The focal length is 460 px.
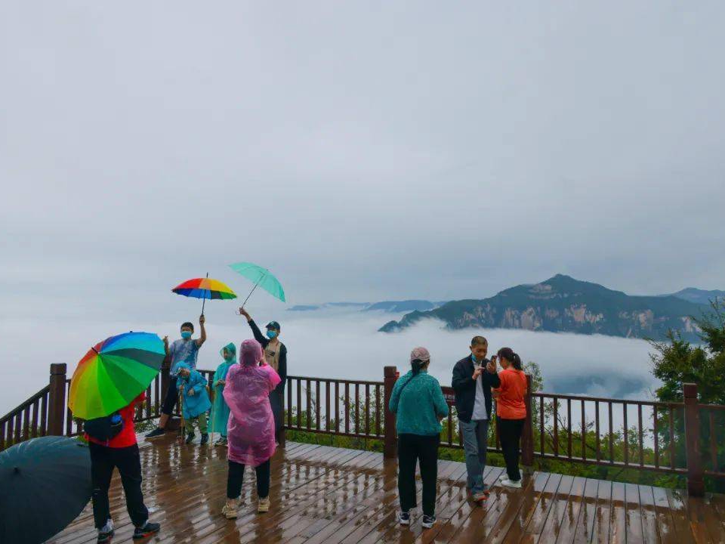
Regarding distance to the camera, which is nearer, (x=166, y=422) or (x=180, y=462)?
(x=180, y=462)

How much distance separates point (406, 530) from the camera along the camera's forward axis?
15.3ft

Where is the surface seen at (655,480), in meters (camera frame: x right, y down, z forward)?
(6.48, 4.62, 9.91)

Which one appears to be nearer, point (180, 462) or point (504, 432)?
point (504, 432)

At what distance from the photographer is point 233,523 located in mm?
4877

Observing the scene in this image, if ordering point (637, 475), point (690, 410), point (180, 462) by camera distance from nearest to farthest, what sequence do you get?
point (690, 410) < point (180, 462) < point (637, 475)

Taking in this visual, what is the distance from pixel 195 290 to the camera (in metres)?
8.31

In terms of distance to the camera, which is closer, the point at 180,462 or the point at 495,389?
the point at 495,389

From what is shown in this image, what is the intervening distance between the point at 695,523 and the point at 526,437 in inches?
87.5

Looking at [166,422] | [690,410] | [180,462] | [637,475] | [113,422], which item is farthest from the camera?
[637,475]

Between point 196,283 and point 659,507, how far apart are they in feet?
24.4

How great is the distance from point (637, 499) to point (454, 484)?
2.20 metres

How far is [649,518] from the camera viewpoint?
487 cm

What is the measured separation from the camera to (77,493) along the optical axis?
3.82 metres

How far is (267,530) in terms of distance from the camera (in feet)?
15.4

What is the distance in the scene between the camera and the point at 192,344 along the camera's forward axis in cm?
822

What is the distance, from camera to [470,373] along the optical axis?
17.2 feet

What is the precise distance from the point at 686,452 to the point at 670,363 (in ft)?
10.7

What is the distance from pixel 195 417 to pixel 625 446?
6.87 metres

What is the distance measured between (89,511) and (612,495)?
619 cm

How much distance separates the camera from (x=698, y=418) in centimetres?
560

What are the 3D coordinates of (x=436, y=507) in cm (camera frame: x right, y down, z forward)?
(86, 273, 528)

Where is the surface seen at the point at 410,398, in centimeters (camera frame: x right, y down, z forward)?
(48, 126, 452)
